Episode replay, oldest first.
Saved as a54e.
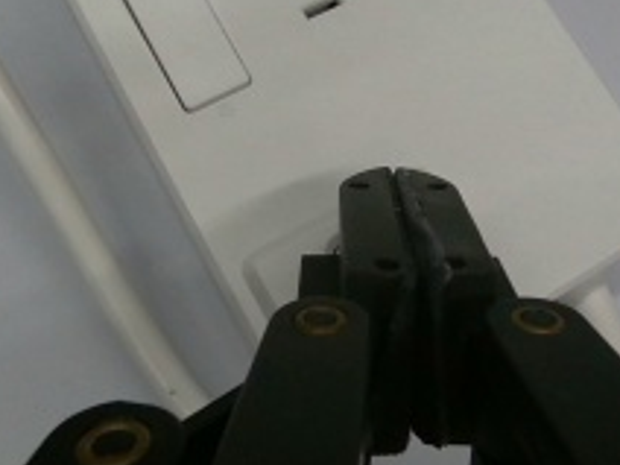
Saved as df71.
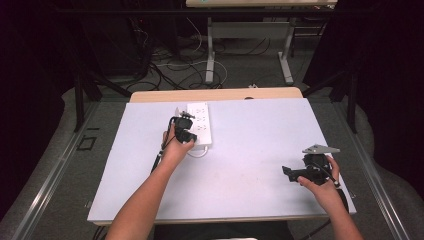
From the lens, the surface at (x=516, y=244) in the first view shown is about 0.12 m away.
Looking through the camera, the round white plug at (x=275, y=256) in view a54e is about 0.11 m away.
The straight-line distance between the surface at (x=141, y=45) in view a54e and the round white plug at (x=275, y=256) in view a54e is 0.05 m.
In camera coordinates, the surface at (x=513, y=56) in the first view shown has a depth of 0.12 m.
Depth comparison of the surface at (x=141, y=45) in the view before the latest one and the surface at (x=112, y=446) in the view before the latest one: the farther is the surface at (x=141, y=45) in the view before the latest one.
